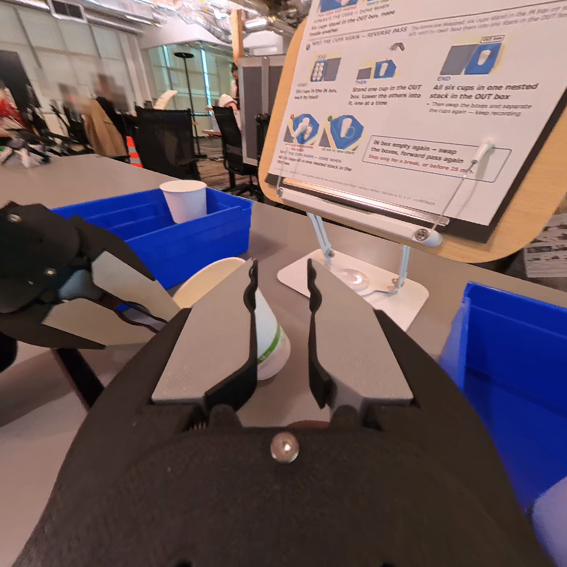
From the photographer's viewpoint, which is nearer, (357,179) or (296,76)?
(357,179)

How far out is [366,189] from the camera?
0.27 metres

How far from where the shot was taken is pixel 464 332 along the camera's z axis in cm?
19.5

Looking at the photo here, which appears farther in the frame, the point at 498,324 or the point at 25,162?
the point at 25,162

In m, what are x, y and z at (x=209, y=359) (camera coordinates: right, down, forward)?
(-0.023, 0.023, 0.073)

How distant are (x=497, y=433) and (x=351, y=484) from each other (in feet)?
0.93

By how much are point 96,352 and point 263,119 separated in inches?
30.66

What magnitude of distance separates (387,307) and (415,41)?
1.008 ft

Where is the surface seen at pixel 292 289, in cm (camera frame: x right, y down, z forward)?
(1.6, 1.0, 40.0)

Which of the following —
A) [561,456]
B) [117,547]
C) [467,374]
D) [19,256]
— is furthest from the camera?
[467,374]

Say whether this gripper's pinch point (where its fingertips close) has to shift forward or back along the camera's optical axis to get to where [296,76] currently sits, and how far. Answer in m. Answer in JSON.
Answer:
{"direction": "forward", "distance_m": 0.170}

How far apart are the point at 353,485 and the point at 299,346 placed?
264mm

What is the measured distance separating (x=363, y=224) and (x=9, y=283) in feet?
0.97

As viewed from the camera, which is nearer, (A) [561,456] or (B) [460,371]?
(B) [460,371]

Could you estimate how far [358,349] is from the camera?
77mm

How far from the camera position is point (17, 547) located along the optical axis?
0.524 feet

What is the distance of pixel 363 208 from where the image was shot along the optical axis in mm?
276

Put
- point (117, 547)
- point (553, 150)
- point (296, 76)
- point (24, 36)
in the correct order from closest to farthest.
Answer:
1. point (117, 547)
2. point (553, 150)
3. point (296, 76)
4. point (24, 36)

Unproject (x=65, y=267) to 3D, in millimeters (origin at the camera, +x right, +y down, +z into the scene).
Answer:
(-153, -11, 167)

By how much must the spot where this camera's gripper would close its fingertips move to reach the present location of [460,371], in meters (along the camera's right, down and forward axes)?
(0.122, 0.075, 0.010)

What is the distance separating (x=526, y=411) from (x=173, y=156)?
2.34 metres

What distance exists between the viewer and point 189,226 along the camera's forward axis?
0.37 meters

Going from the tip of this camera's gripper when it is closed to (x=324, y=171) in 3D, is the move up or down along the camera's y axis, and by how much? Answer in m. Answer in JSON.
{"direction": "up", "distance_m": 0.129}

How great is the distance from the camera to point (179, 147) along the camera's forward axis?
1.91 metres

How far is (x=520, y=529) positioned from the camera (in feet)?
0.14

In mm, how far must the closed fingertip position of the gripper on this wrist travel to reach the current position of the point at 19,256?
174

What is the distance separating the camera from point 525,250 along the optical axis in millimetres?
1737
